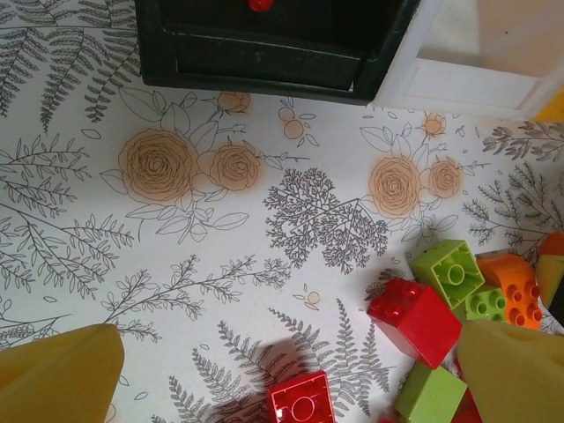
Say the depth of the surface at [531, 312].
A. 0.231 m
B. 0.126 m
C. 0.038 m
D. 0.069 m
A
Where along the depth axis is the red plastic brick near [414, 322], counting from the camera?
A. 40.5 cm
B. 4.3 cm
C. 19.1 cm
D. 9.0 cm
C
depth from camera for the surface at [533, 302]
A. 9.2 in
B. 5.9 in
A
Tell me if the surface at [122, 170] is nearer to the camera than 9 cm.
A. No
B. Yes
A
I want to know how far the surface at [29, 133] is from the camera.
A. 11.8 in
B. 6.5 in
B
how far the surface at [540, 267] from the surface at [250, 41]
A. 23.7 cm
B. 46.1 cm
A
